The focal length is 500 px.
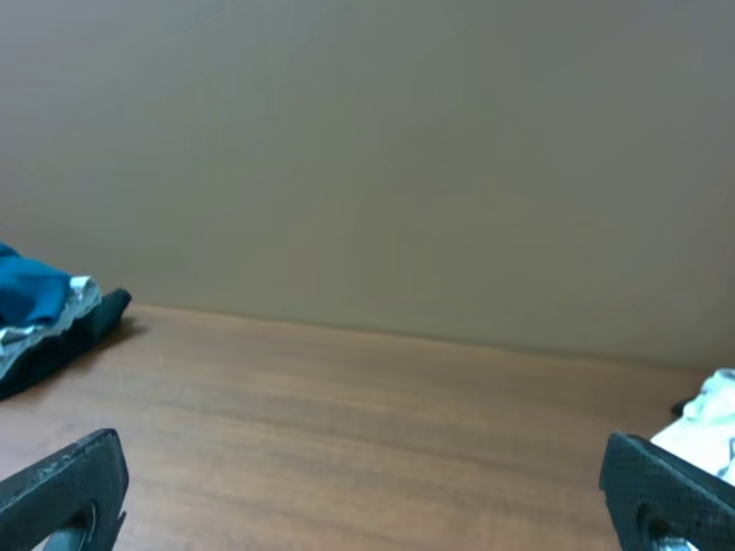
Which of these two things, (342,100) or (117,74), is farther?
(117,74)

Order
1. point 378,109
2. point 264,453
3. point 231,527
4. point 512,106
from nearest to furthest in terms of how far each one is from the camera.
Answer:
point 231,527 < point 264,453 < point 512,106 < point 378,109

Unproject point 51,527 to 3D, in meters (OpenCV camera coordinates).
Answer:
(-0.046, 0.037, 0.073)

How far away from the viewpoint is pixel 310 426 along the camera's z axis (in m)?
0.472

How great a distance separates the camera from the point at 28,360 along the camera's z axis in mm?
540

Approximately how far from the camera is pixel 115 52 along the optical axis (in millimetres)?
640

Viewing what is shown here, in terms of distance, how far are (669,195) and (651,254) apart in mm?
68

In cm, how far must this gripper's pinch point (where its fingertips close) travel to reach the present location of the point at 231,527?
31.5

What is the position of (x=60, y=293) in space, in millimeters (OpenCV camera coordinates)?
(-365, 21, 593)

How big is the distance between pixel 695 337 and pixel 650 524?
58.5 cm

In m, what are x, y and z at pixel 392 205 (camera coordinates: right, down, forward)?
(0.031, -0.085, 0.609)

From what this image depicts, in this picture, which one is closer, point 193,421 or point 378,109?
point 193,421

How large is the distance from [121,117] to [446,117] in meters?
0.437

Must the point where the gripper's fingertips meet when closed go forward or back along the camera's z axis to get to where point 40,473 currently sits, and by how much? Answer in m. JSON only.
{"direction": "back", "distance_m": 0.022}

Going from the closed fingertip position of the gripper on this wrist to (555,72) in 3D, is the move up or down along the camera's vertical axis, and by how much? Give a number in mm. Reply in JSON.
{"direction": "up", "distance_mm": 246}

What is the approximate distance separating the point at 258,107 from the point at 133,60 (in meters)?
0.180

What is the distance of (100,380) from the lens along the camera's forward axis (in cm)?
55.0

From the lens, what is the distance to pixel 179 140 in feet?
2.160

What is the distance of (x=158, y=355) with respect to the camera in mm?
605

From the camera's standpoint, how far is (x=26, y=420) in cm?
47.9

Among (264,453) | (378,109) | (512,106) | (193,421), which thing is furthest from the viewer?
(378,109)

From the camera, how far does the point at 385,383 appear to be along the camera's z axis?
0.544m

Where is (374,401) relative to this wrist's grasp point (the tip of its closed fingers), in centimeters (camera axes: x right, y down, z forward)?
(0.6, 9.5, 41.7)

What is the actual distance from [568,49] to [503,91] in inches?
2.92

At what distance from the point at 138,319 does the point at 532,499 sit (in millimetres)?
572

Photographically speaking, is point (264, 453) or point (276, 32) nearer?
point (264, 453)

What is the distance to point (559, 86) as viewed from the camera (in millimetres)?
514
